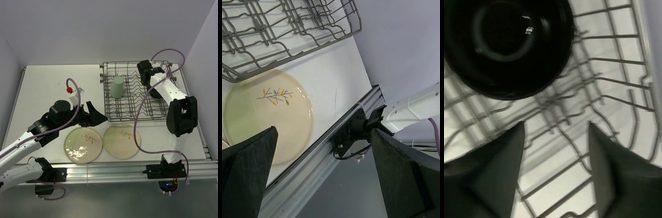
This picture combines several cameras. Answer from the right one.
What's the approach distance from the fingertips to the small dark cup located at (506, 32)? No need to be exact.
11 centimeters ahead.

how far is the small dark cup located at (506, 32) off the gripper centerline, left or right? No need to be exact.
Roughly 5 centimeters left.

